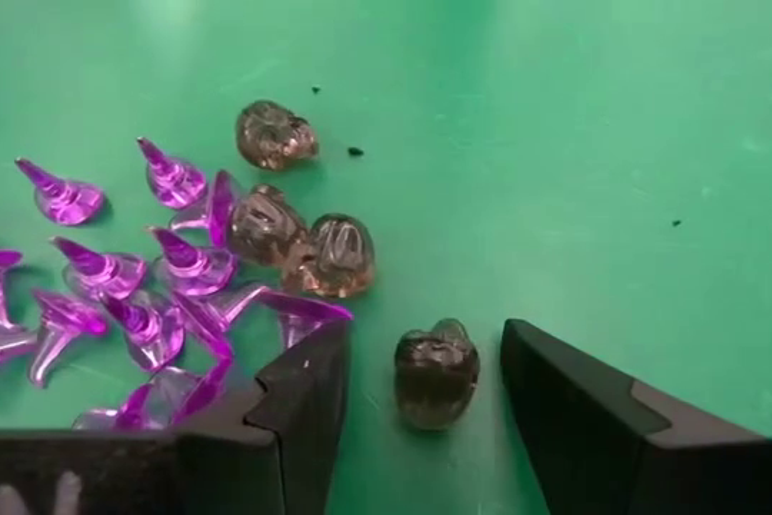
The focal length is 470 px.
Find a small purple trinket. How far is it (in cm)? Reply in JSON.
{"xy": [67, 199], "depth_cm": 14.0}
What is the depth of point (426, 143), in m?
0.144
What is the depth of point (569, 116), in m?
0.144
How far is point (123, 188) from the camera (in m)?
0.144
